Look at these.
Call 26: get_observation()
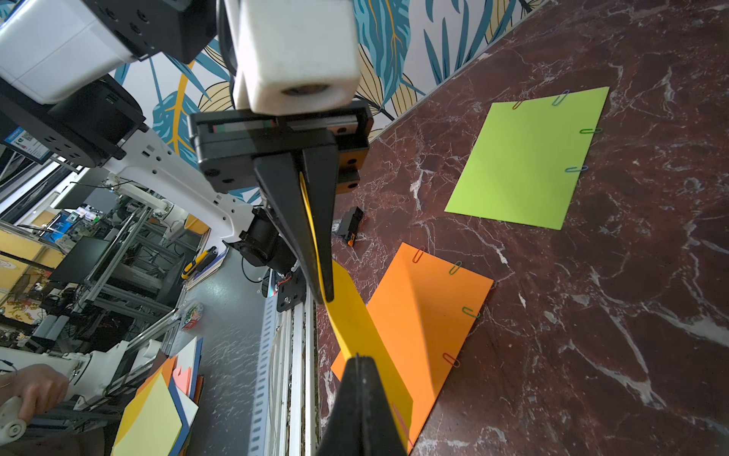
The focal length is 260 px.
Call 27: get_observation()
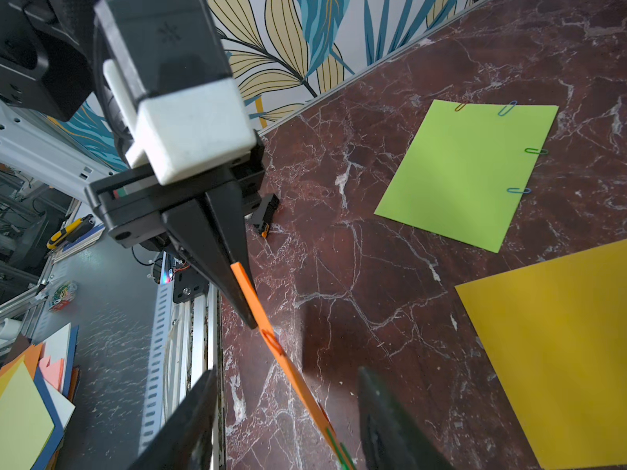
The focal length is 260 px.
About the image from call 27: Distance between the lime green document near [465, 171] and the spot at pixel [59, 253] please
About 96.7 centimetres.
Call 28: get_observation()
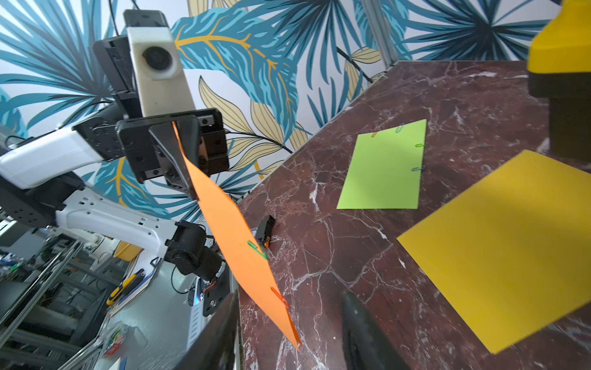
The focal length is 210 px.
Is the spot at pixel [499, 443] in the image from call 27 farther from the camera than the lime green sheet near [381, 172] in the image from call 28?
No.
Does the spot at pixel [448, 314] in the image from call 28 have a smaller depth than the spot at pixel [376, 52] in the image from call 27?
Yes.
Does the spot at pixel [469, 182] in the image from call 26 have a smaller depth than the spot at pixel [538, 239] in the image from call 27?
No.
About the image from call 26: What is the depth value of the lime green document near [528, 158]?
About 36.1 centimetres.
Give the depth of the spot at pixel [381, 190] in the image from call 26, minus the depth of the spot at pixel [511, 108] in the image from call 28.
16.1 centimetres.
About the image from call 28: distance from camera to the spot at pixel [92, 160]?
About 29.9 centimetres.
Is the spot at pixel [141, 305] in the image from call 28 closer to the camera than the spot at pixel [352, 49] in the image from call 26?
No.
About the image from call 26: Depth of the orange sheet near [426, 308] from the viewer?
About 33.9 centimetres.
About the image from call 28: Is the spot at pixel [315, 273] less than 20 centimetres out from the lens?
No.
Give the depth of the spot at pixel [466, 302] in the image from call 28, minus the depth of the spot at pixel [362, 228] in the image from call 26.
-24.8 centimetres.
